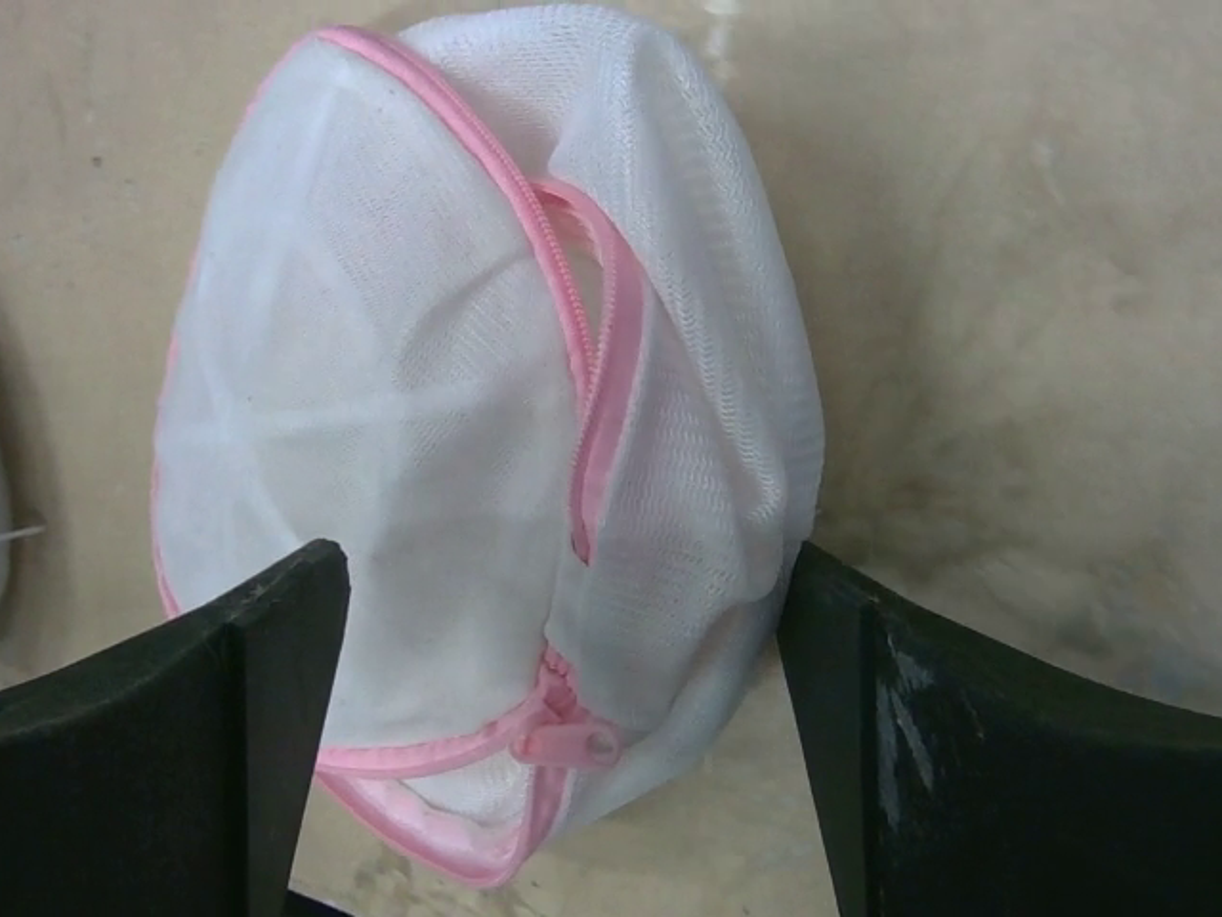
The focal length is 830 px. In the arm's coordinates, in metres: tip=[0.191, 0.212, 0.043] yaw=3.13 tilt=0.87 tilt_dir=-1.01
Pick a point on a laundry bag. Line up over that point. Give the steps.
Laundry bag: pixel (493, 377)
Going straight down, the gripper lands at: (558, 556)
Gap right in the image ≈ -0.008 m
Gap up in the image ≈ 0.032 m
Image right, in the arm's axes = (cos(yaw), sin(yaw)) = (cos(3.13), sin(3.13)) = (-1.000, 0.012)
Image up, in the arm's axes = (-sin(yaw), cos(yaw)) = (-0.012, -1.000)
Move = gap right × image right + gap up × image up = -0.008 × (-1.000, 0.012) + 0.032 × (-0.012, -1.000) = (0.008, -0.032) m
New position = tip + move = (0.191, 0.212) + (0.008, -0.032) = (0.199, 0.180) m
Distance to move = √(0.008² + (-0.032)²) = 0.033 m
Already lined up (within 0.02 m)? 0.033 ≥ 0.02, so no
